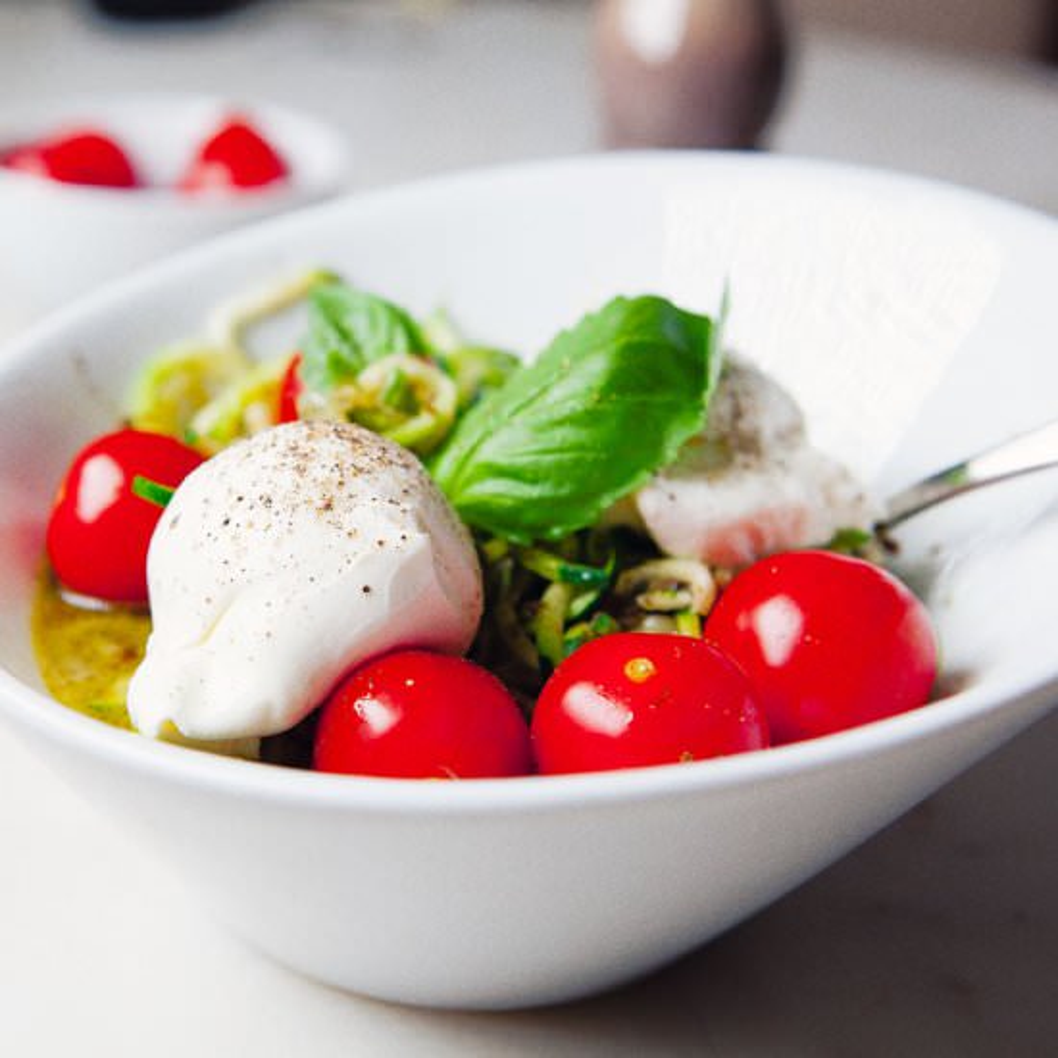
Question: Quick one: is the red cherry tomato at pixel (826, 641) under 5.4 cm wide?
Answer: Yes

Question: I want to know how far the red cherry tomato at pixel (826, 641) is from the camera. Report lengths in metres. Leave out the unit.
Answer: 0.323

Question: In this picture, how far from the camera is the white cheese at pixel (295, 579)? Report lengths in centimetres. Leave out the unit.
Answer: 31.6

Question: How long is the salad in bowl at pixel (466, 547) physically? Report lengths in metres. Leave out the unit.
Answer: 0.122

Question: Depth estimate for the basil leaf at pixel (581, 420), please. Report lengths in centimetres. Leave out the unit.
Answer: 34.5

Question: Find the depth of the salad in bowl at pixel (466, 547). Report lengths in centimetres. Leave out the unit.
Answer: 33.8

